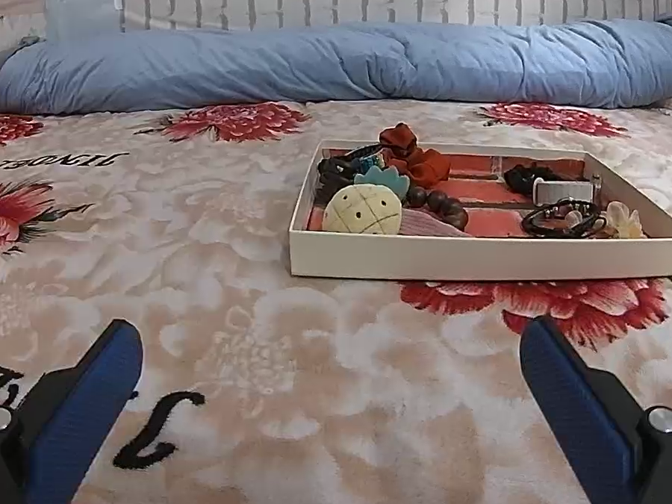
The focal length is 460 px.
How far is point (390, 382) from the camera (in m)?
0.229
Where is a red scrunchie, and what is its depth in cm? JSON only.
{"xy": [415, 156], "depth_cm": 47.7}
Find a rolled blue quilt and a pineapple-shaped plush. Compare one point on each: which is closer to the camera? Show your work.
Rolled blue quilt: at (366, 74), depth ≈ 90.4 cm
Pineapple-shaped plush: at (366, 210), depth ≈ 32.9 cm
Compare the depths: 32.9 < 90.4
Closer to the camera: pineapple-shaped plush
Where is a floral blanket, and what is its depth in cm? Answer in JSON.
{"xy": [195, 287], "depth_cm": 30.8}
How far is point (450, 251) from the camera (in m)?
0.304
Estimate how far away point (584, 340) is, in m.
0.245
